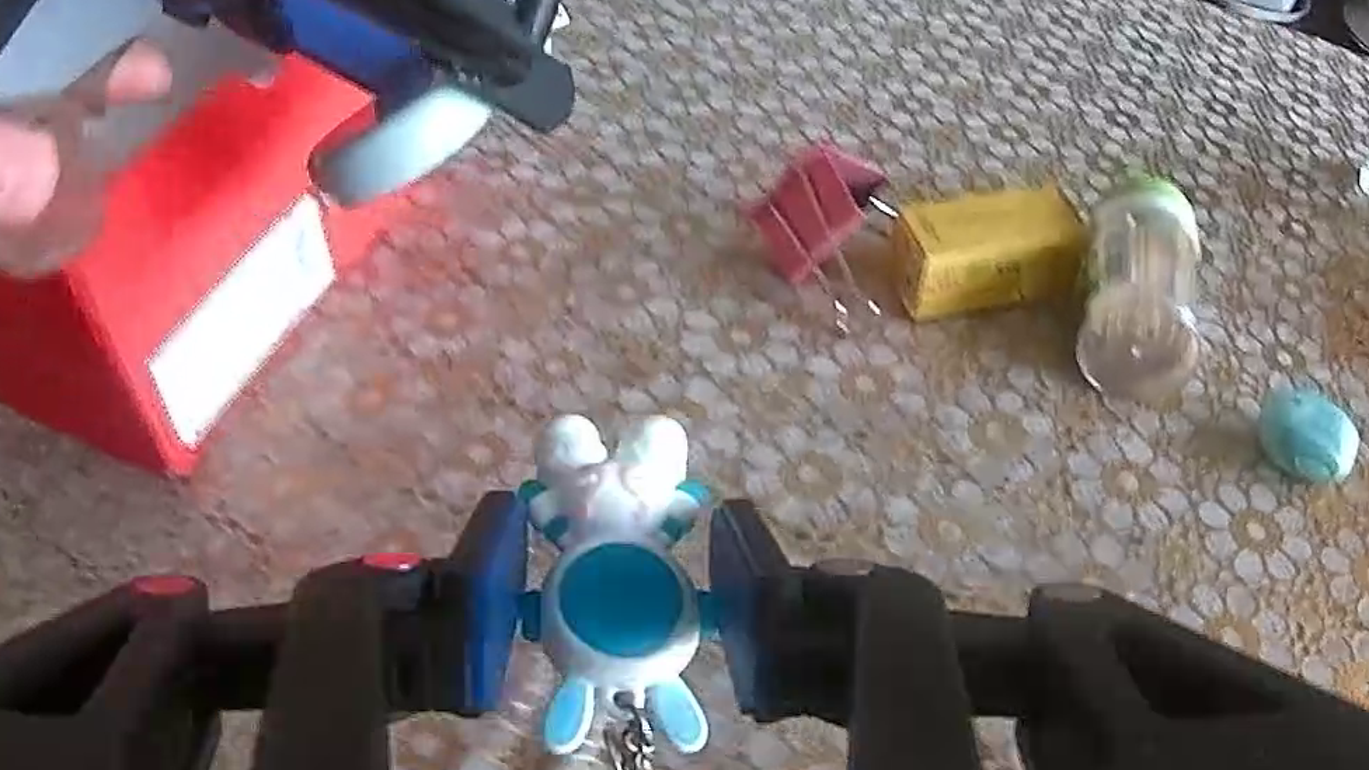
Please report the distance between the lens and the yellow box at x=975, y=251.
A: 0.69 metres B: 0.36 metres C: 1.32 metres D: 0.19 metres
B

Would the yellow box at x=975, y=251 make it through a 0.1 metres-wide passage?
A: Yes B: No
A

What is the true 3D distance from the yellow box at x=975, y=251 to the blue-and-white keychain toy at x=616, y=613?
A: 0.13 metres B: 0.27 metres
B

